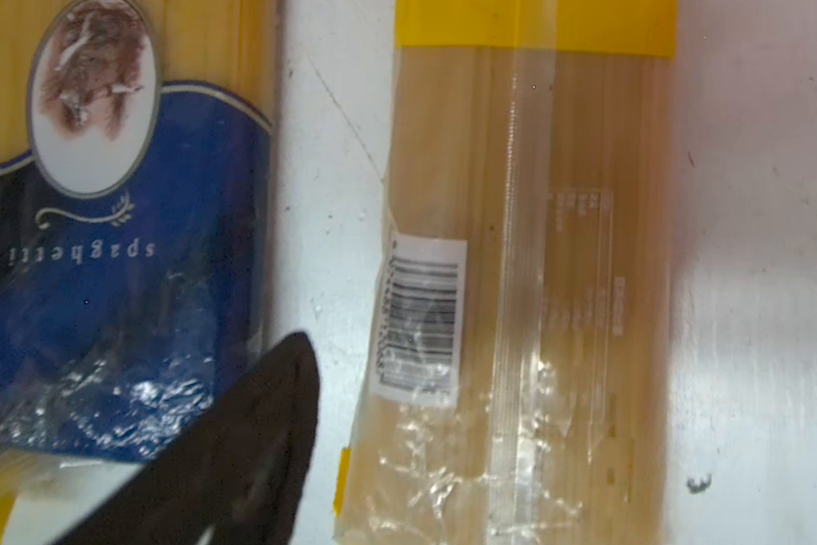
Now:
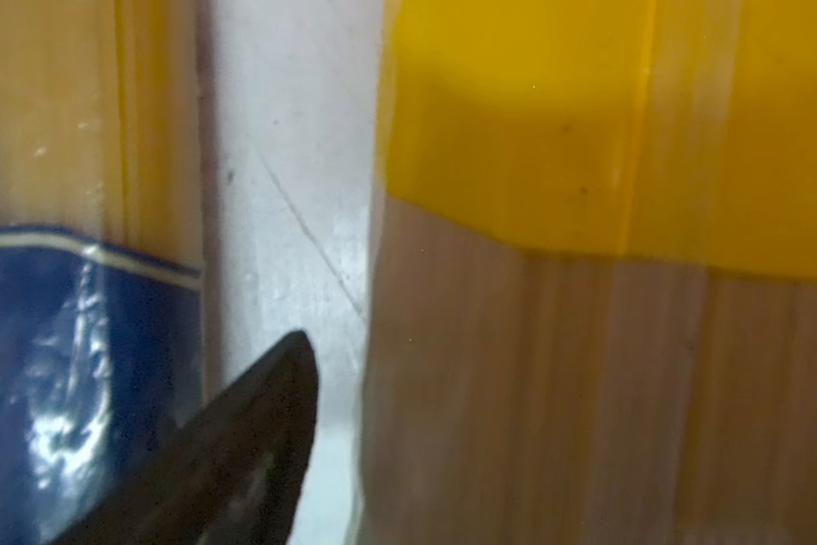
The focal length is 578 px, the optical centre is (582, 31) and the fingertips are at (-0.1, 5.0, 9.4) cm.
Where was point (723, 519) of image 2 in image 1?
[579, 184]
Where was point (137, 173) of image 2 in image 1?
[247, 56]
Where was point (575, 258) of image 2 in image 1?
[496, 48]
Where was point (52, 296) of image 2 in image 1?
[196, 120]
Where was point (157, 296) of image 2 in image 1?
[252, 127]
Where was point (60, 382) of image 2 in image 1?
[196, 170]
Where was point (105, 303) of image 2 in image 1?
[225, 125]
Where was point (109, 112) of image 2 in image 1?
[234, 20]
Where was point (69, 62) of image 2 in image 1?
out of view
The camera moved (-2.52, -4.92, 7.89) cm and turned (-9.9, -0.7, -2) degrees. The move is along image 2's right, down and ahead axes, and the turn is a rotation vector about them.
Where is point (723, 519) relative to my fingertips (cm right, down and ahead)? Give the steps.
Same point in image 1: (579, 184)
Lens distortion: small
Corrected for the turn = (579, 184) rotated by (9.9, 0.7, 2) degrees = (583, 81)
Shift in y = 81 − 519 = -438 px
Pixels from centre = 81 − 31 = 50 px
Depth = (focal length × move down − pixels from centre × move ahead) / shift = (578 × (-4.92) − 50 × 7.89) / (-438) = (-2843.76 − 394.5) / (-438) = -3238.26 / (-438) = 7.4 cm
Right of the camera ≈ 1.8 cm
Down from the camera ≈ 5.8 cm
Offset = (right, down, depth) − fingertips = (1.8, 5.8, 7.4) − (-0.1, 5.0, 9.4) = (1.9, 0.8, -2.0) cm
If I closed now, would that point be between the fingertips? yes
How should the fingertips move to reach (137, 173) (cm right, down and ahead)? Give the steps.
Same point in image 1: (247, 56)
Lens distortion: small
Corrected for the turn = (247, 56) rotated by (9.9, 0.7, 2) degrees = (254, -56)
Shift in y = -56 − 173 = -229 px
Pixels from centre = -56 − 31 = -87 px
Depth = (focal length × move down − pixels from centre × move ahead) / shift = (578 × (-4.92) − (-87) × 7.89) / (-229) = (-2843.76 − (-686.43)) / (-229) = -2157.33 / (-229) = 9.4 cm
Right of the camera ≈ -7.2 cm
Down from the camera ≈ 2.1 cm
Offset = (right, down, depth) − fingertips = (-7.2, 2.1, 9.4) − (-0.1, 5.0, 9.4) = (-7.1, -2.9, 0.0) cm
If I closed now, would that point be between the fingertips? no
